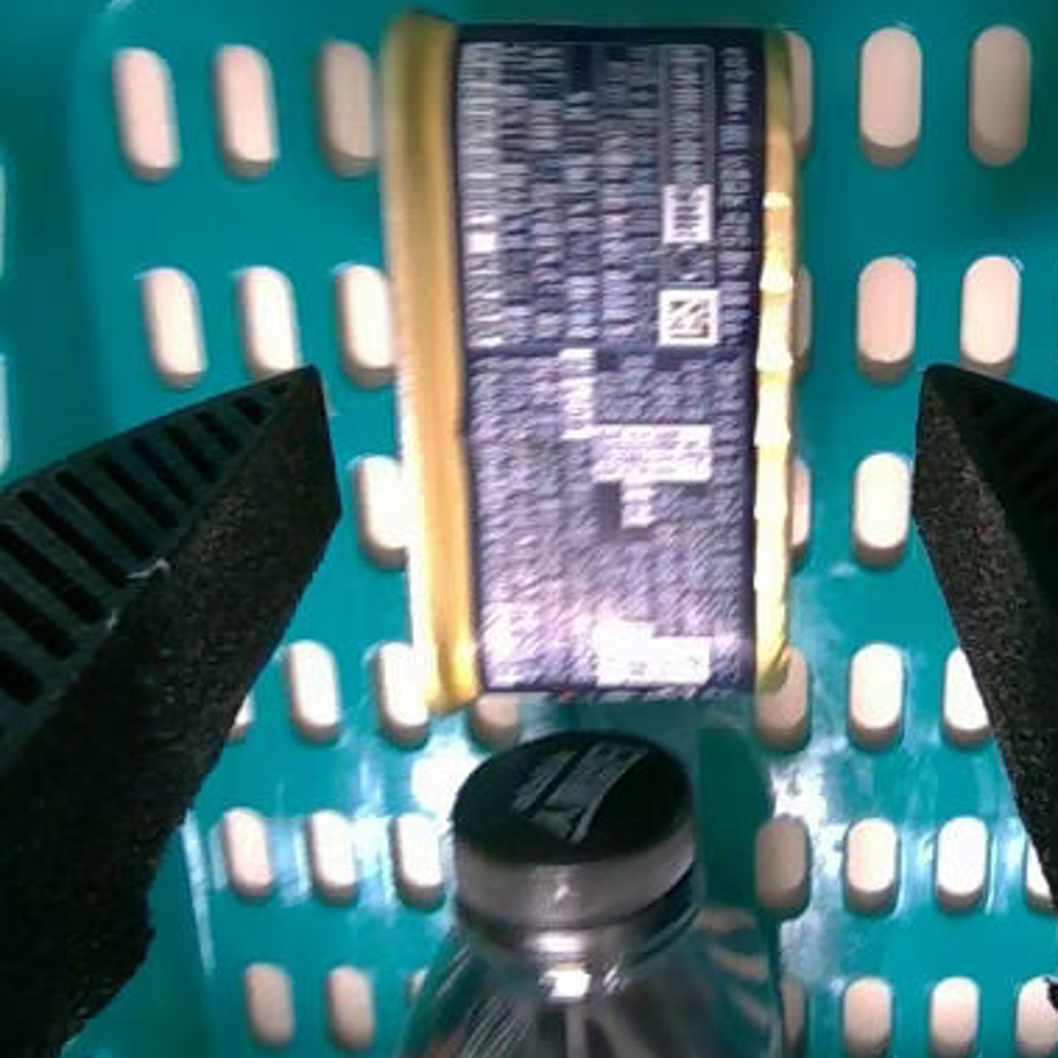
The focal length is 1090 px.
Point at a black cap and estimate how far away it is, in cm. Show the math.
Location: (570, 822)
Endpoints: (453, 829), (693, 829)
Apparent size = 693 - 453 = 240 px
Actual size: about 3.7 cm
Depth = focal length * actual size / apparent size = 1090 * 3.7 / 240 = 16.8 cm
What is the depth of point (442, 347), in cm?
13.6
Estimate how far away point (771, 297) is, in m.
0.14
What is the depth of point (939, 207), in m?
0.18
